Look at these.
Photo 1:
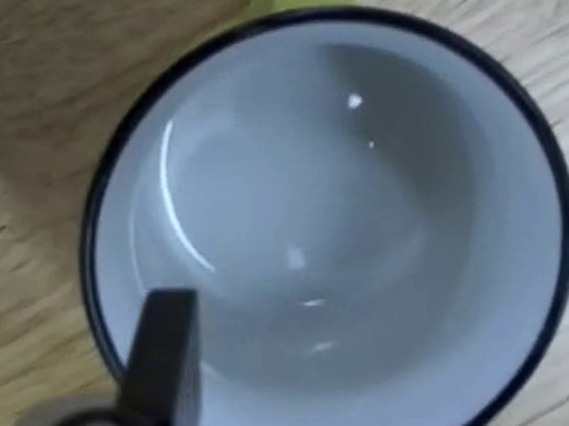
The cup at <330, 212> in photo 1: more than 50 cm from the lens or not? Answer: No
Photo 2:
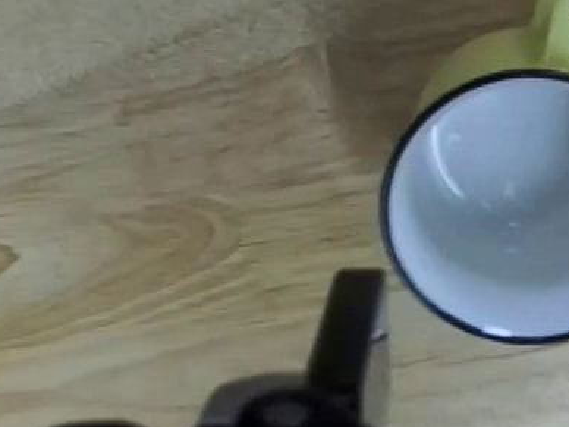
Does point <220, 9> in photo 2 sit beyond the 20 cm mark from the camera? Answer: Yes
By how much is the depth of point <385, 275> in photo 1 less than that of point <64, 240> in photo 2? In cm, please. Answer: 19.2 cm
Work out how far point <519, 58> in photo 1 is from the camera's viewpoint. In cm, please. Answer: 28.6 cm
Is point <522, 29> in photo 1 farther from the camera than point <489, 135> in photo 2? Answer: No
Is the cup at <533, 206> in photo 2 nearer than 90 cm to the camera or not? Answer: Yes
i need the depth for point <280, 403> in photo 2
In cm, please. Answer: 11.9 cm
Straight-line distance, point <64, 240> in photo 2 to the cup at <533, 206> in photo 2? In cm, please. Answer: 19.5 cm
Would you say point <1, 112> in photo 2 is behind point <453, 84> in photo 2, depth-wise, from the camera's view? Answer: Yes
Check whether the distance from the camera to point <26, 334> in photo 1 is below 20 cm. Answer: No
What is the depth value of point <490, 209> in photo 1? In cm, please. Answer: 23.7 cm
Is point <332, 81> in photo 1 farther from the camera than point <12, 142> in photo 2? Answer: No
